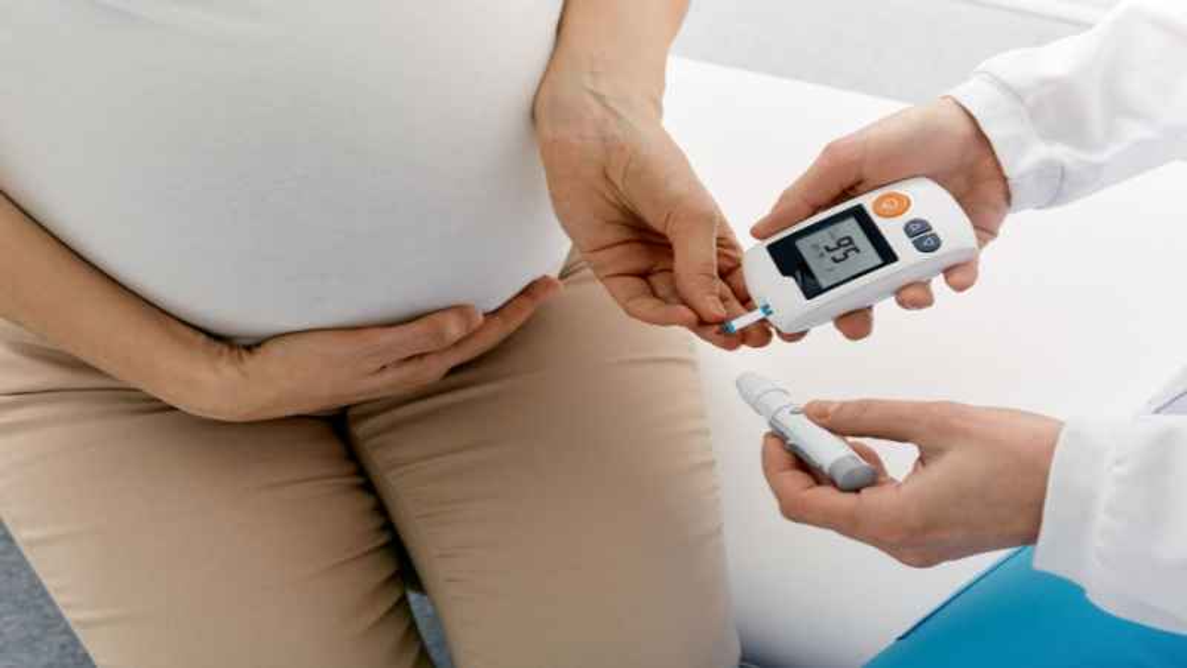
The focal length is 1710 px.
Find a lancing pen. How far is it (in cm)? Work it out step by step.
Location: (806, 435)
Opposite edges: (738, 377), (868, 486)
Span in the image = √((868 - 738)² + (486 - 377)²) = 170 px
Real span ≈ 8.5 cm
Distance = focal length · real span / span in the image = 1710 · 8.5 / 170 = 85.5 cm
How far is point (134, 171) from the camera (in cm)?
80.2
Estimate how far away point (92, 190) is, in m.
0.814
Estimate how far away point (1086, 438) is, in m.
0.780
